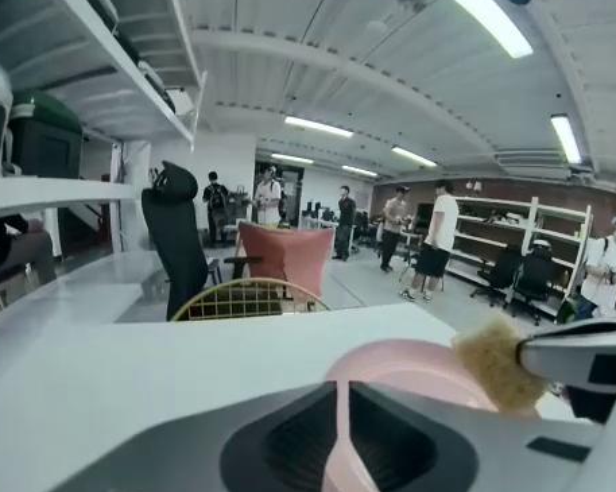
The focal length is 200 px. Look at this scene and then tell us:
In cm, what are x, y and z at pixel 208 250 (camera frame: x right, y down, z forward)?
(-200.7, 3.8, 404.3)

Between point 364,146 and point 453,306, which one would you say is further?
point 364,146

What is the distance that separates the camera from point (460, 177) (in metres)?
4.128

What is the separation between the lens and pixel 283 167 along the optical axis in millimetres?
5807

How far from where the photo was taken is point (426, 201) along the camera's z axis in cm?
484.7

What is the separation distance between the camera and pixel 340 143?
4.827 m

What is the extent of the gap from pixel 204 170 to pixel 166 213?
4296 millimetres

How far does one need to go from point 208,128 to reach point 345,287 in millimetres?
4402

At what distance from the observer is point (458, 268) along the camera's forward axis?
382.1cm

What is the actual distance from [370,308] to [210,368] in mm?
328

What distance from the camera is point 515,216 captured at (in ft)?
8.649

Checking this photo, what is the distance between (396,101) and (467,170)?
2909mm

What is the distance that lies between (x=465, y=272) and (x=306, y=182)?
4.761 metres

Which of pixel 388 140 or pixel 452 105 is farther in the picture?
pixel 388 140

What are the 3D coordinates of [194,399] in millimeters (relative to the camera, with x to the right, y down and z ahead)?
(-134, 161, 177)

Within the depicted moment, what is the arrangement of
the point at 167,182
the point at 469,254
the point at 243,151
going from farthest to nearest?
the point at 243,151
the point at 469,254
the point at 167,182

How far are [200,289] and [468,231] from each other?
4958 mm

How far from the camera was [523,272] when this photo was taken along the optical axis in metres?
2.160

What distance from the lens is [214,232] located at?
4559mm

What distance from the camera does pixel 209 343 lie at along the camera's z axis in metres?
0.276

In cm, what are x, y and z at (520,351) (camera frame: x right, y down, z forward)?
(15.3, 7.1, 8.5)

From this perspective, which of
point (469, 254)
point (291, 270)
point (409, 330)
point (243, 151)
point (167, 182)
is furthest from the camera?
point (243, 151)
